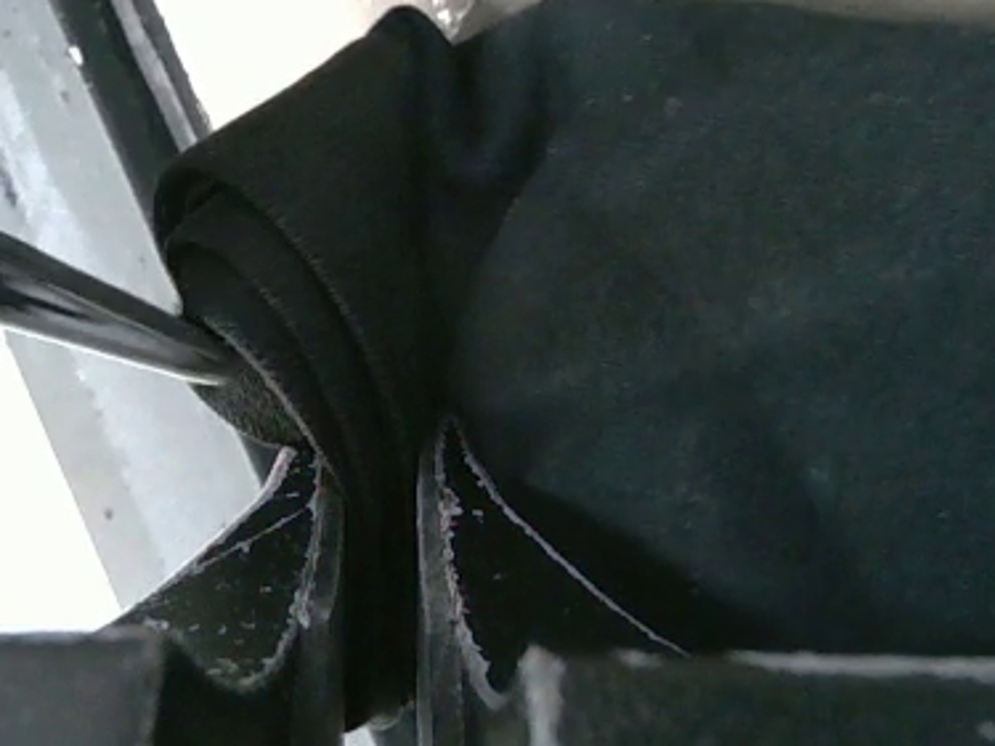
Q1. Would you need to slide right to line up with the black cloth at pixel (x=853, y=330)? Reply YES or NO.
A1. YES

